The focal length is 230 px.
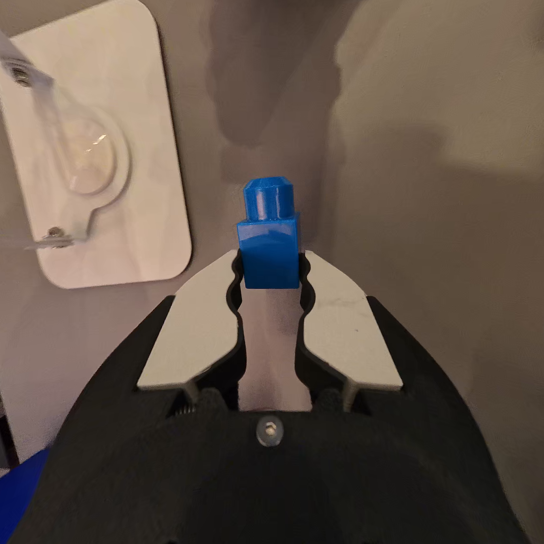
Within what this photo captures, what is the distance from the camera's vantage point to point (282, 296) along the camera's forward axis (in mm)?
198

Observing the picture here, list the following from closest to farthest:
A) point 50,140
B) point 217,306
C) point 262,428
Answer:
1. point 262,428
2. point 217,306
3. point 50,140

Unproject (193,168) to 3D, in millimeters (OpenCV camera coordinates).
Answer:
(-67, -88, 195)

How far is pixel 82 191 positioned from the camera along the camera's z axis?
20.3 centimetres

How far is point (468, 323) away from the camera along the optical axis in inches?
6.89

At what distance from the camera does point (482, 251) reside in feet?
0.546

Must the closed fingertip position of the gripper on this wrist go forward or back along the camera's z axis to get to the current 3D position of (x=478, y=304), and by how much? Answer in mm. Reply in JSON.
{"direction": "forward", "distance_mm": 29}

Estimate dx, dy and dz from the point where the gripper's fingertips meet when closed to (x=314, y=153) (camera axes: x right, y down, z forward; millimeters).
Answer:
(33, -82, 34)

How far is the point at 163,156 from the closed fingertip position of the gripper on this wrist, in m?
0.139

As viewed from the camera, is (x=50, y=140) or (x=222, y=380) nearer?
(x=222, y=380)

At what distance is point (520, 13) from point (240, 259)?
233mm

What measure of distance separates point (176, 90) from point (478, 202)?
248mm

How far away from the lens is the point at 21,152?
8.55 inches

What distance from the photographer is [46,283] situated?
0.788 ft

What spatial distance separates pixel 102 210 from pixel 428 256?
0.283 metres

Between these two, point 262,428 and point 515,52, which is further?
point 515,52

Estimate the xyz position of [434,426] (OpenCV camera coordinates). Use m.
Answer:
(0.038, 0.036, 0.053)

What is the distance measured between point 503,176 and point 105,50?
0.323 m

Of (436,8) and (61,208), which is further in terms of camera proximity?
(61,208)

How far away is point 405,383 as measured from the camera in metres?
0.062

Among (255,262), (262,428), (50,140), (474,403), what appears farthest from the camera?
(50,140)

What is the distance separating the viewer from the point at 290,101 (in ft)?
0.572

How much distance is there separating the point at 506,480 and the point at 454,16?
34.8 cm

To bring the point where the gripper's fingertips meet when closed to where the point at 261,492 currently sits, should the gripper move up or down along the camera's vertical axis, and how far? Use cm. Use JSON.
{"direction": "down", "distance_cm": 5.0}

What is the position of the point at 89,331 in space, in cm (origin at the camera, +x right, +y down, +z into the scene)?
(-19.2, 6.2, 24.0)

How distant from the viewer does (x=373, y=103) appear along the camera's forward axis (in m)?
0.165

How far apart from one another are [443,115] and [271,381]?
24.8 cm
